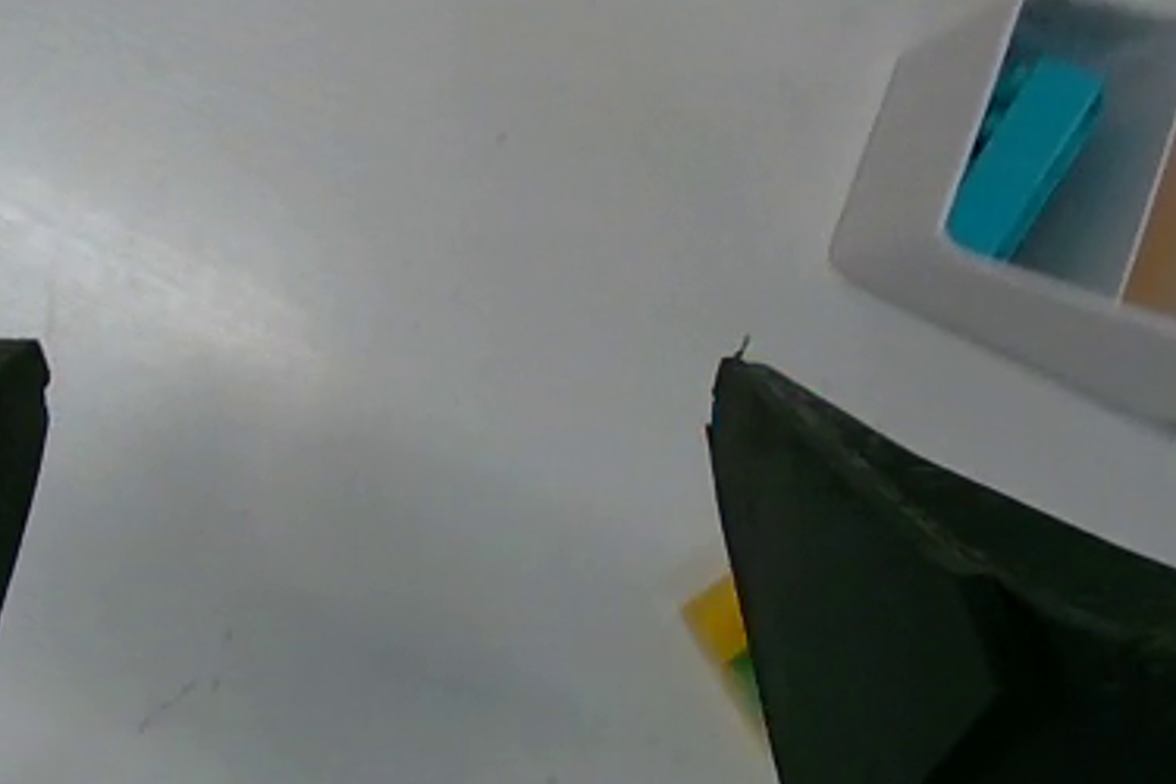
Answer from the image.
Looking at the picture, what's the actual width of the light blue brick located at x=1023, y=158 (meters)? 0.026 m
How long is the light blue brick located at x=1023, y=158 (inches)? 2.5 in
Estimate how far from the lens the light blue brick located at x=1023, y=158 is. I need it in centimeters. 36.6 cm
